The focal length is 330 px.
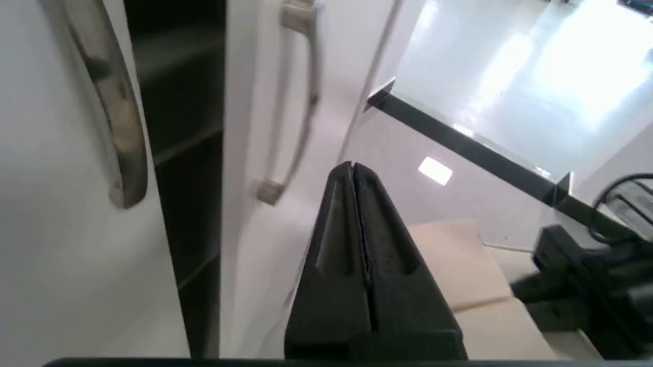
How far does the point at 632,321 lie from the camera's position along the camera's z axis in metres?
0.227

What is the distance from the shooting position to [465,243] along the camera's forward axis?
28.3 cm

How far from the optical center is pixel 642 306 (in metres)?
0.225

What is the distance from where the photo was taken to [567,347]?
25.4 cm

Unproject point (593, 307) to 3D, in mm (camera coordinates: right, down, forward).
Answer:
(200, 89, 246)

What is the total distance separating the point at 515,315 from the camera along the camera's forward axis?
0.221 m

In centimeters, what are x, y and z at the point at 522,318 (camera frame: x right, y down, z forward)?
(13.2, 8.7, 22.0)

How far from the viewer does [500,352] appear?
0.676ft

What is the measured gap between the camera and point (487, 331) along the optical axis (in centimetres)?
21.6

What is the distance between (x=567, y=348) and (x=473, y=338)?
10.1 cm

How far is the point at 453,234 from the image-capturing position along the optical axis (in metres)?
0.291

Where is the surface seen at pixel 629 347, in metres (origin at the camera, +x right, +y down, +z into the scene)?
(0.214, 0.112, 0.233)

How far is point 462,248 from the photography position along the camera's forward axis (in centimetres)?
27.7
